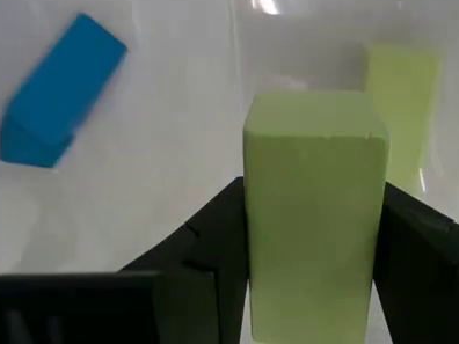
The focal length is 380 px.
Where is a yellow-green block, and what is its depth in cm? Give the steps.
Pixel: (315, 131)
Opposite edges: (247, 217), (379, 217)
Size in pixels = 379 - 247 = 132 px
Actual size ≈ 2.9 cm
Distance = focal length · actual size / size in pixels = 380 · 2.9 / 132 = 8.3 cm
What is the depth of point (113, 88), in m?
0.212
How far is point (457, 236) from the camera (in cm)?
7.1
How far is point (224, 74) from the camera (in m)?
0.201
